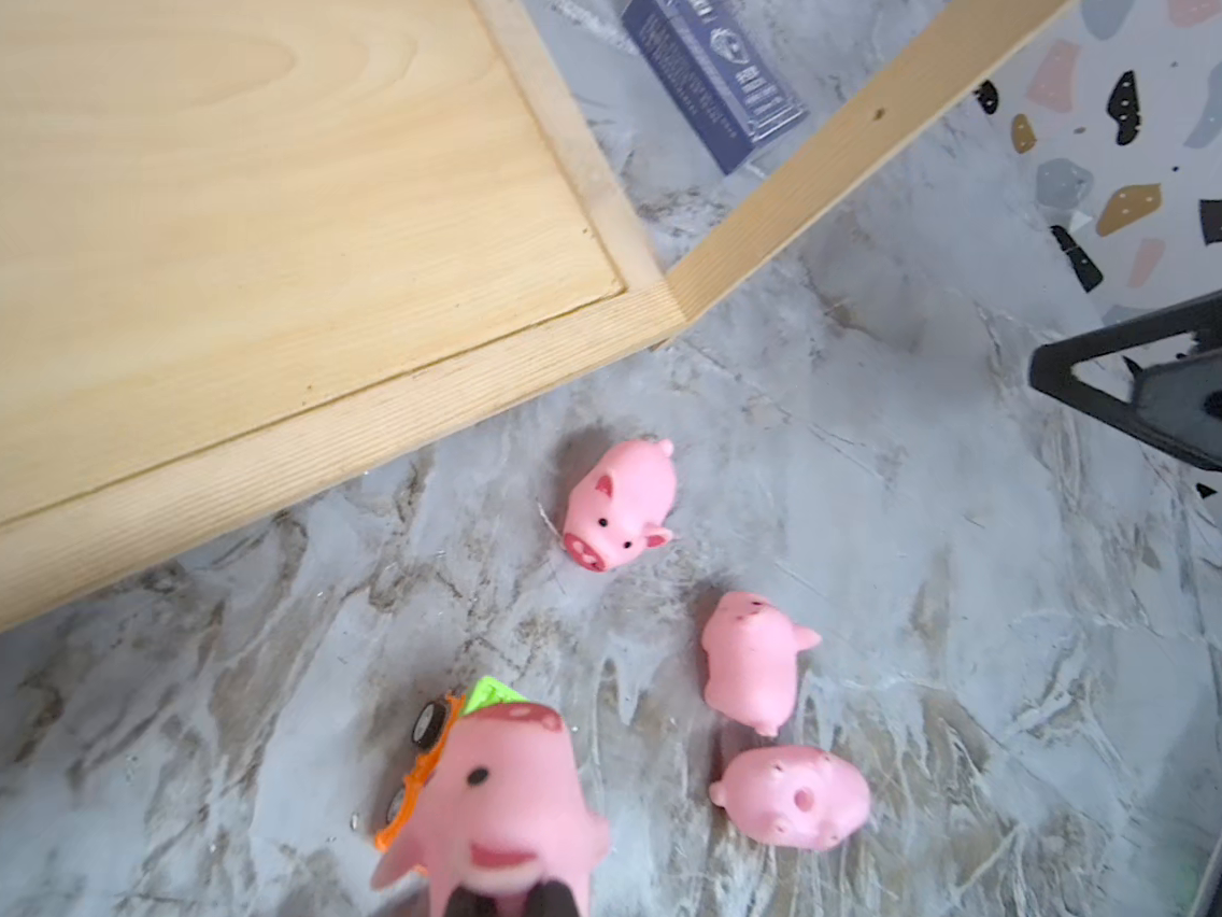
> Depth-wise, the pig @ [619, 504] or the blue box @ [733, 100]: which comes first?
The pig.
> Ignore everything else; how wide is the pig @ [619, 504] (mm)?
Around 35 mm.
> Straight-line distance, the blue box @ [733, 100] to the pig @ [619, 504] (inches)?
Around 8.7 in.
